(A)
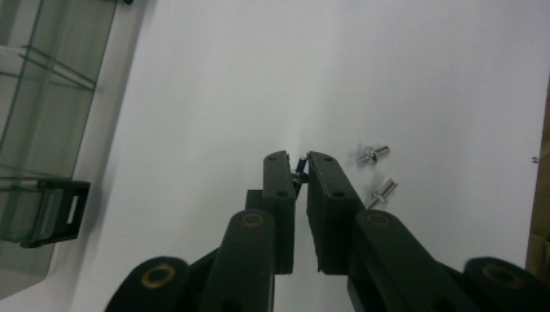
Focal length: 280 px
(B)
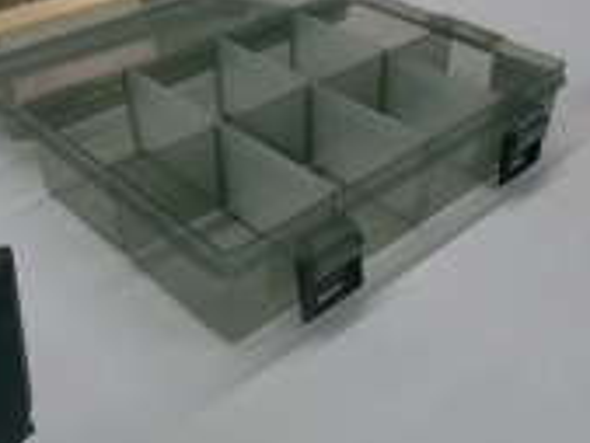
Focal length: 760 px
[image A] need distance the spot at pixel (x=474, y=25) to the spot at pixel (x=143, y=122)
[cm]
17.5 cm
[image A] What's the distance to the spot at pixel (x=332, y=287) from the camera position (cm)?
13.3 cm
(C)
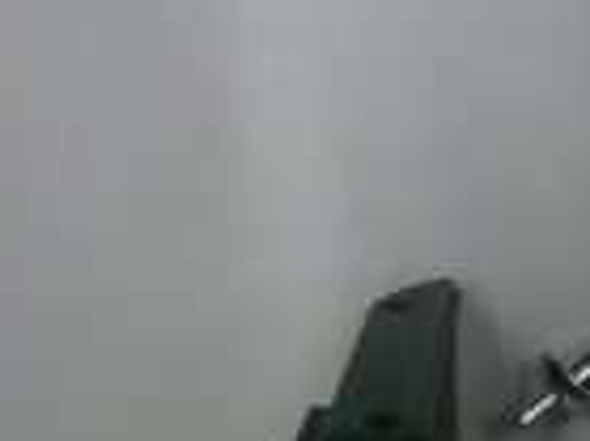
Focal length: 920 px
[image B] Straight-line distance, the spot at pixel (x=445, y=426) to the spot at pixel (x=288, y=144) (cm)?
14.6 cm
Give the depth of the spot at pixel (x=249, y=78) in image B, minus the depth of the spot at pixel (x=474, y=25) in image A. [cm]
20.2 cm
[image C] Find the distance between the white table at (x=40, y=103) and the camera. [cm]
12.0 cm
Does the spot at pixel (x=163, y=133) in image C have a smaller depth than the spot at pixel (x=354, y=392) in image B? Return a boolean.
true
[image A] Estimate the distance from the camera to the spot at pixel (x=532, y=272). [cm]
13.3 cm
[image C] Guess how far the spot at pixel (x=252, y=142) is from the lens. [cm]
11.4 cm
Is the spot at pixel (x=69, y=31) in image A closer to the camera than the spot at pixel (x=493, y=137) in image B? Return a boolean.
true
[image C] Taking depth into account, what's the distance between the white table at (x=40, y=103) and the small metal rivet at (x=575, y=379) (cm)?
7.1 cm
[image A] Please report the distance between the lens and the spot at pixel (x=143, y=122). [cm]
14.1 cm
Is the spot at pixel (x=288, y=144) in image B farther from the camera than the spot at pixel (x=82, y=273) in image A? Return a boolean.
true
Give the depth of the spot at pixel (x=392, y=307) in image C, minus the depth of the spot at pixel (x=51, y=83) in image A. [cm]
-2.1 cm
